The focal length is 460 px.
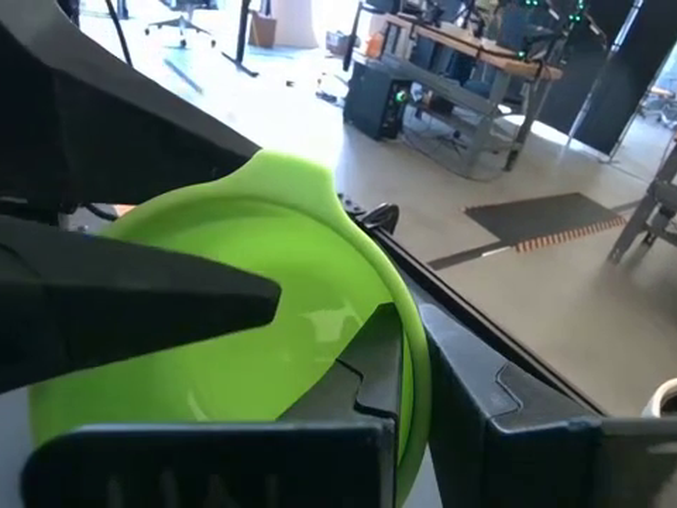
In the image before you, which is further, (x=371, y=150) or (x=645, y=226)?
(x=371, y=150)

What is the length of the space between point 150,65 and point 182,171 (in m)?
4.063

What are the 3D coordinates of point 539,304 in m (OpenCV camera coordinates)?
(0.962, 0.239, 2.130)

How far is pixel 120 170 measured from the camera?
0.371ft

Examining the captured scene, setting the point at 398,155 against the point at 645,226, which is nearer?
the point at 645,226

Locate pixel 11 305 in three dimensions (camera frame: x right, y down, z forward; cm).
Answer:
(-4.8, 0.8, 7.1)

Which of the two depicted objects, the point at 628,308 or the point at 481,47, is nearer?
the point at 628,308

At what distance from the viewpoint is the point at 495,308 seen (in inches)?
79.50

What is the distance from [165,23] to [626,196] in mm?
4325

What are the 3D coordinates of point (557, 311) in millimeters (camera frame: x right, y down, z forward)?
(1041, 271, 2105)

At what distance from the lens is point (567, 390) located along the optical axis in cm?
43.5

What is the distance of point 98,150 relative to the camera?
0.110m

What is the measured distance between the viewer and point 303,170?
0.322 ft

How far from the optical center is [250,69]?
14.006 feet

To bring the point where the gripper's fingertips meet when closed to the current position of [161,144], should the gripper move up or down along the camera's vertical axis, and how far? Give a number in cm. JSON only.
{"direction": "up", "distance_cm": 4.2}

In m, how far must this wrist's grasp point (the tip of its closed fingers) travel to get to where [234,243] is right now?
0.049

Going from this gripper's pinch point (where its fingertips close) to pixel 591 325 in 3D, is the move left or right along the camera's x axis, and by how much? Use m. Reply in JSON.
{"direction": "right", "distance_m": 1.174}

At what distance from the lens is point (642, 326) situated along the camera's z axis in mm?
2158

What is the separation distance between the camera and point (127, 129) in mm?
106

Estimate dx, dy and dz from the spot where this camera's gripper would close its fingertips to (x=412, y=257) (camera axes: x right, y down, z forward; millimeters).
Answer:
(75, -13, 470)

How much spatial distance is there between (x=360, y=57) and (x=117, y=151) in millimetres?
3892

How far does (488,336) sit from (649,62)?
15.726ft

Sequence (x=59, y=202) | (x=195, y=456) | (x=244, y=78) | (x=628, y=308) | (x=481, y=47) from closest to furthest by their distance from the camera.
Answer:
(x=195, y=456) < (x=59, y=202) < (x=628, y=308) < (x=481, y=47) < (x=244, y=78)

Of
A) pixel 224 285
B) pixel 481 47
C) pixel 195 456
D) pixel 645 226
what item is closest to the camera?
pixel 195 456

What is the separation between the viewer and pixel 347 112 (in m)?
3.620

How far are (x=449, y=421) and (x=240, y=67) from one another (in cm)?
457.7

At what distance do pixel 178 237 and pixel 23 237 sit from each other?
4.2cm
